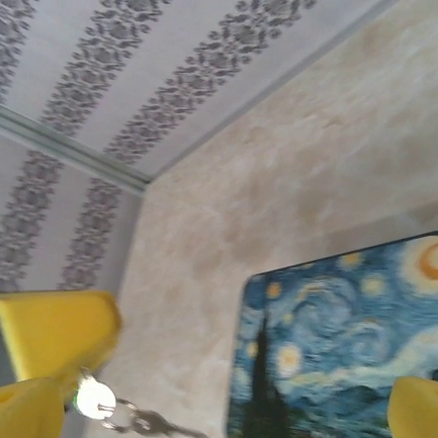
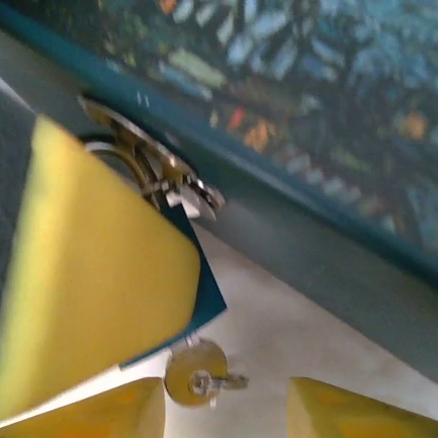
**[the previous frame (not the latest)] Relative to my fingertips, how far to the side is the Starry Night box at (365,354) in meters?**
right 0.078

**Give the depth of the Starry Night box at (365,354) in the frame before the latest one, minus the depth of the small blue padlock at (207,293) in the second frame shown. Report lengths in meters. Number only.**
0.142

